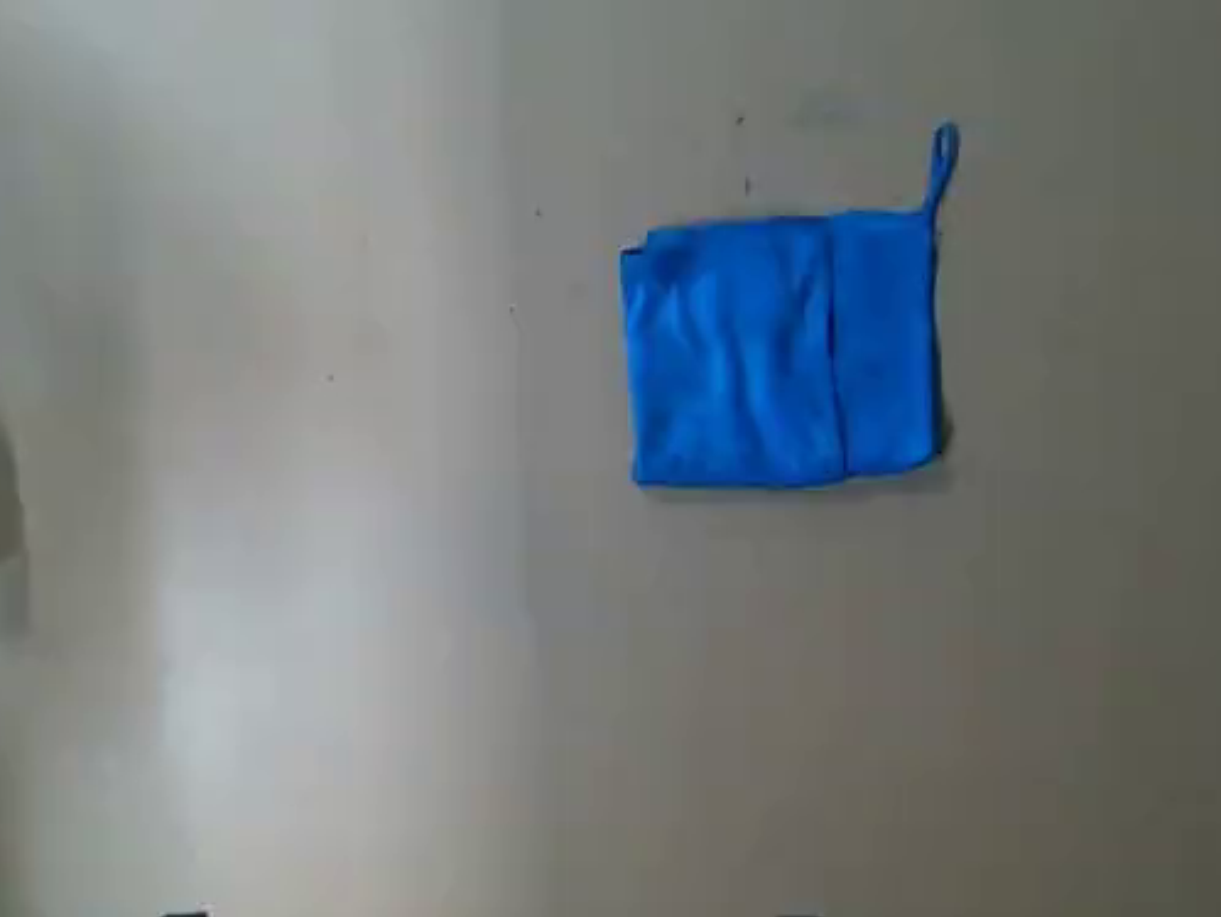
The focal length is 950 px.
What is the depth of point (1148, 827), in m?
0.567
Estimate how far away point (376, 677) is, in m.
0.602
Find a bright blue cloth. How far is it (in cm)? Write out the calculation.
Location: (780, 337)
Edges: (626, 320), (932, 301)
Size in pixels = √((932 − 626)² + (320 − 301)²) = 307 px
Actual size ≈ 17.0 cm
Depth = focal length × actual size ÷ size in pixels = 950 × 17.0 ÷ 307 = 52.6 cm
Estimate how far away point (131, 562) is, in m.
0.605
